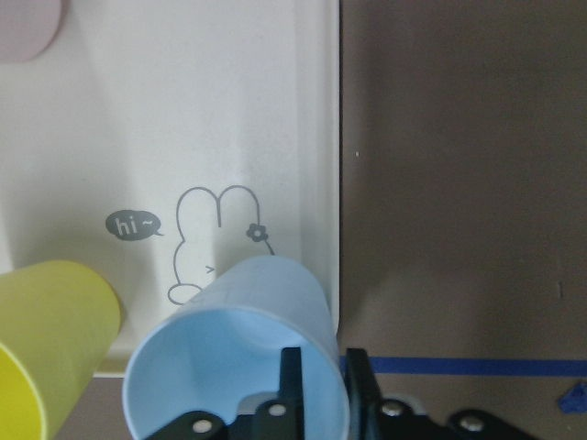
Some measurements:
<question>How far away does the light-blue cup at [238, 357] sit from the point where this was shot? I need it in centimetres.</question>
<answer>Its depth is about 21.1 cm.</answer>
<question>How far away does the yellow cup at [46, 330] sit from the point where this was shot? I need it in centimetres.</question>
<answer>Its depth is about 16.0 cm.</answer>
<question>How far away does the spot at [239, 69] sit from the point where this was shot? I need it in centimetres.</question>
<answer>Its depth is about 19.3 cm.</answer>
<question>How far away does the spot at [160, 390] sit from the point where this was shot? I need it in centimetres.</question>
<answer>Its depth is about 16.5 cm.</answer>
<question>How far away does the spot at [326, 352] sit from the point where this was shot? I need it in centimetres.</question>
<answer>Its depth is about 14.2 cm.</answer>
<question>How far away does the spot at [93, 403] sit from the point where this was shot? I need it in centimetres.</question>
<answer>Its depth is about 24.6 cm.</answer>
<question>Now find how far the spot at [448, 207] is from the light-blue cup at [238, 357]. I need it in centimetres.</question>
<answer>Around 12.7 cm.</answer>
